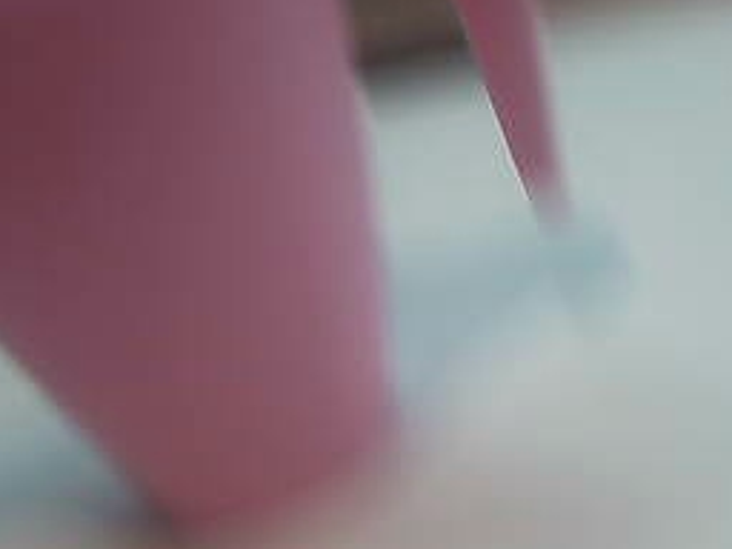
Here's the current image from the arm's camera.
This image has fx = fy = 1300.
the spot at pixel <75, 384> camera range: 40.1 cm
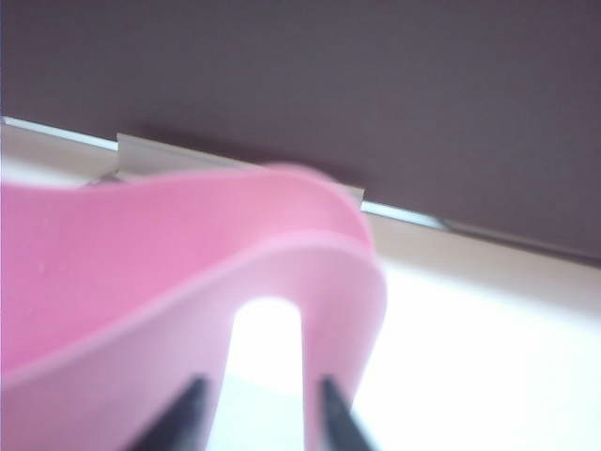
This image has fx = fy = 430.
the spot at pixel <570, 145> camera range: 45.0 cm
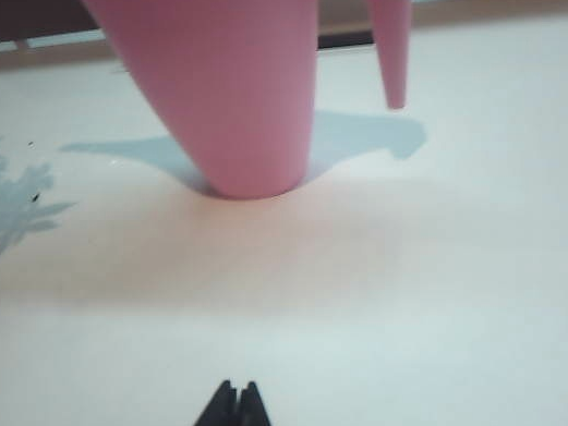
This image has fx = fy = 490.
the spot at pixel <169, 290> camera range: 33.7 cm
